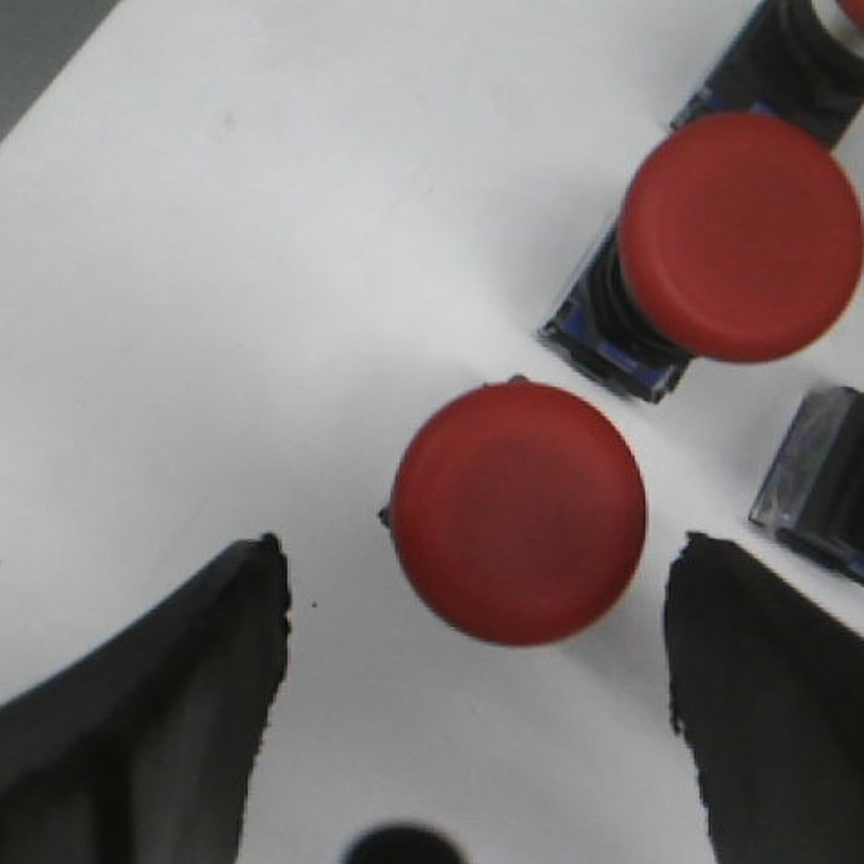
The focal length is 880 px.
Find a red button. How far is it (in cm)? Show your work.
Location: (517, 497)
Edges: (427, 422), (610, 604)
Span in pixels = sqrt((610 - 427)^2 + (604 - 422)^2) = 258 px
Physical span: about 3.8 cm
Depth = focal length * physical span / span in pixels = 880 * 3.8 / 258 = 13.0 cm
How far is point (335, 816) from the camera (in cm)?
19.6
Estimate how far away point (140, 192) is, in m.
0.201
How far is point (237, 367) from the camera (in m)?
0.201
